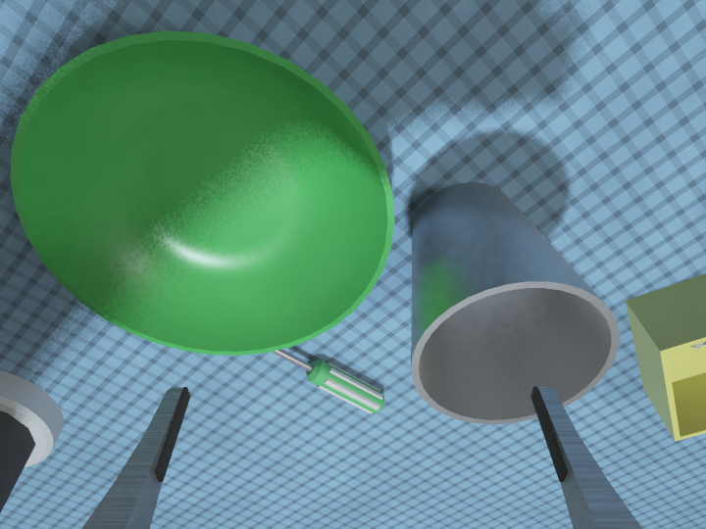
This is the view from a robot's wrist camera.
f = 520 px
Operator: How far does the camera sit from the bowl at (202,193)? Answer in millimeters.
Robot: 257 mm
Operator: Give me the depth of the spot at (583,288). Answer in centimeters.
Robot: 18.4 cm
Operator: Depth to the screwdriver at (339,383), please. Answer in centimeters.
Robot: 33.1 cm
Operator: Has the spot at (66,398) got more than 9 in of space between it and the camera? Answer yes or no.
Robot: yes
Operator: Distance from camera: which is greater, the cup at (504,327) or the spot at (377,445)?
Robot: the spot at (377,445)
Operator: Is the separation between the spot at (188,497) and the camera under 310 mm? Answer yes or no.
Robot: no
